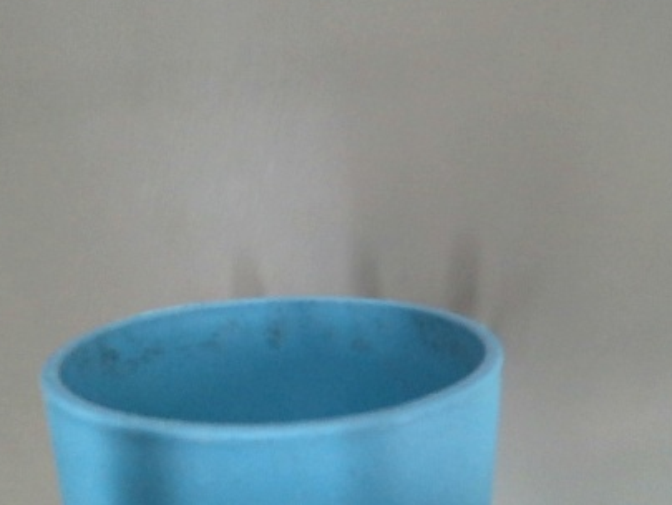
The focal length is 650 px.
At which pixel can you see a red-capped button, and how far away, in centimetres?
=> The camera can't see the red-capped button from here.
